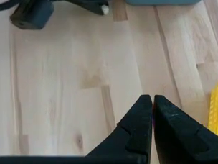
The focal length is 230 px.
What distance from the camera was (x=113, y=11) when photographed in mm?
355

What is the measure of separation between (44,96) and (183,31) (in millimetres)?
224

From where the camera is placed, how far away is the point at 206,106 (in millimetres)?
317

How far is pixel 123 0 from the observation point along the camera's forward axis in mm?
355

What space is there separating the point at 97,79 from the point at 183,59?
130mm

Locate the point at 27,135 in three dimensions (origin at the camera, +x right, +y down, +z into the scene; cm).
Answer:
(-9.9, 6.5, 30.3)

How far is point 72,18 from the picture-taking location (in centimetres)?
35.0

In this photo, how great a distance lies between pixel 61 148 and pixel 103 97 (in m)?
0.08

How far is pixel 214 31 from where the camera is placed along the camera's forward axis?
0.35 meters

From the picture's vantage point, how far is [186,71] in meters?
0.33

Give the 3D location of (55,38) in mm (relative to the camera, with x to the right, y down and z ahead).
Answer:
(-75, -62, 340)

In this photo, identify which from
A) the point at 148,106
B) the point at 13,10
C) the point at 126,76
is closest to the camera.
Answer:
the point at 148,106

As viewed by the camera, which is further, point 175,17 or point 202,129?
point 175,17

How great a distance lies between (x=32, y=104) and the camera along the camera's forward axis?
31.4 centimetres

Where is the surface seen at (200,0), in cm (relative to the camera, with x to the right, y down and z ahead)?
(14.3, -12.7, 34.5)

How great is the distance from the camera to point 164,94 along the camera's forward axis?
32.1 centimetres

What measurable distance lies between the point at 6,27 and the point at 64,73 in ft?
0.35

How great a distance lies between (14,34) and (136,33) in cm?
17.3

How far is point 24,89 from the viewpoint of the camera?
1.047 feet

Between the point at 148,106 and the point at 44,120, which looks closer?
the point at 148,106

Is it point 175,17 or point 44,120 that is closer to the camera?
point 44,120

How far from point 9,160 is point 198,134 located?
0.05 meters

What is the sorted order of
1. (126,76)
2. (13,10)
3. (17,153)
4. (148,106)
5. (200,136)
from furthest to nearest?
(13,10) → (126,76) → (17,153) → (148,106) → (200,136)
